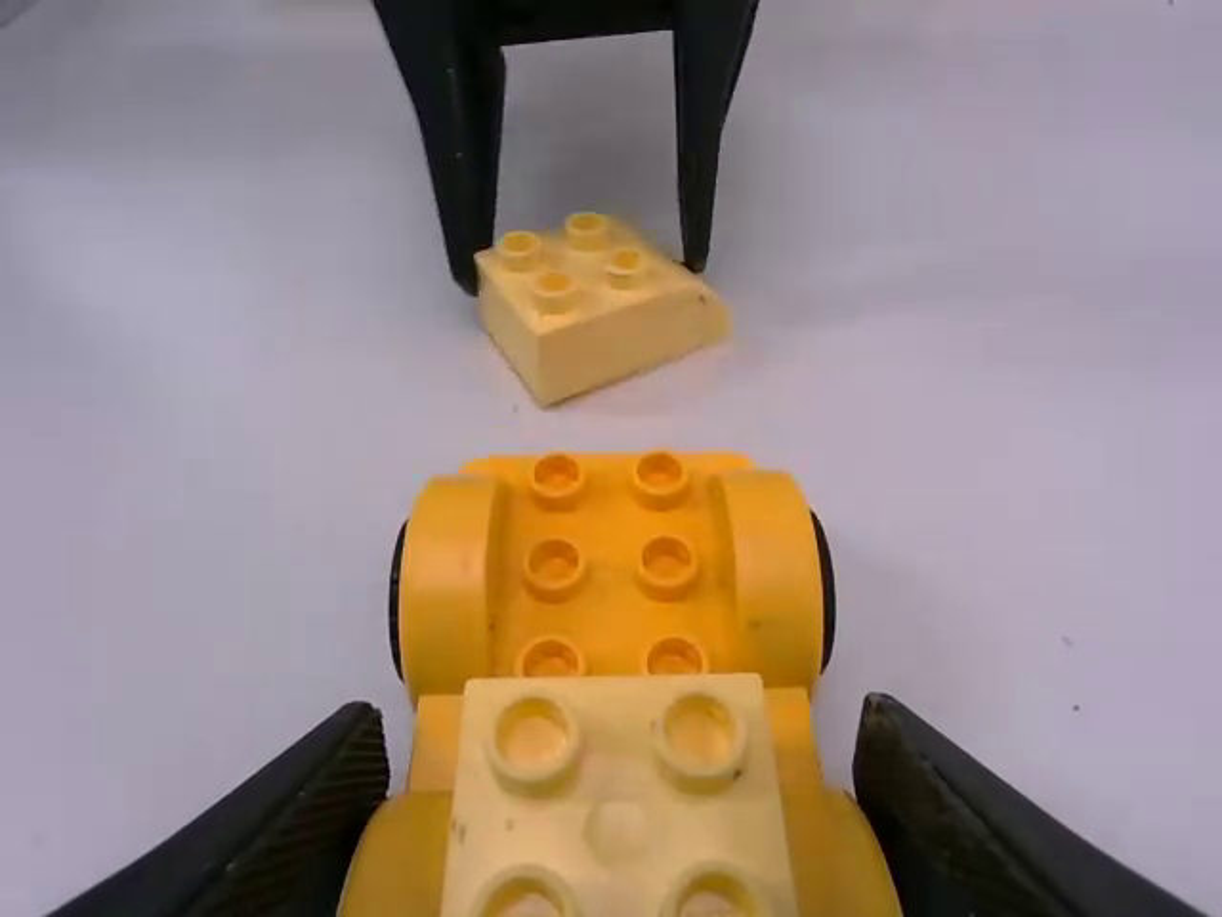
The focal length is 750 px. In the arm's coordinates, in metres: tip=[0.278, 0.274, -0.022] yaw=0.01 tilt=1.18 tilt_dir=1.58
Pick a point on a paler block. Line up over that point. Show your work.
Paler block: pixel (617, 797)
Where the gripper would land: (618, 742)
Gap right in the picture ≈ 0.000 m
Gap up in the picture ≈ -0.013 m
Picture right, in the arm's axes = (cos(yaw), sin(yaw)) = (cos(0.01), sin(0.01)) = (1.000, 0.010)
Picture up, in the arm's axes = (-sin(yaw), cos(yaw)) = (-0.010, 1.000)
Move = gap right × picture right + gap up × picture up = 0.000 × (1.000, 0.010) + (-0.013) × (-0.010, 1.000) = (0.000, -0.013) m
Goal = tip + move = (0.278, 0.274) + (0.000, -0.013) = (0.278, 0.261) m
Length of the move = √(0.000² + (-0.013)²) = 0.013 m
Lined up before the move (within 0.02 m)? 0.013 < 0.02, so yes
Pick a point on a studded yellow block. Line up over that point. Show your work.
Studded yellow block: pixel (583, 306)
Where the gripper would land: (618, 742)
Gap right in the picture ≈ -0.007 m
Gap up in the picture ≈ 0.089 m
Picture right, in the arm's axes = (cos(yaw), sin(yaw)) = (cos(0.01), sin(0.01)) = (1.000, 0.010)
Picture up, in the arm's axes = (-sin(yaw), cos(yaw)) = (-0.010, 1.000)
Move = gap right × picture right + gap up × picture up = -0.007 × (1.000, 0.010) + 0.089 × (-0.010, 1.000) = (-0.008, 0.089) m
Goal = tip + move = (0.278, 0.274) + (-0.008, 0.089) = (0.270, 0.363) m
Length of the move = √((-0.008)² + 0.089²) = 0.089 m
Lined up before the move (within 0.02 m)? 0.089 ≥ 0.02, so no
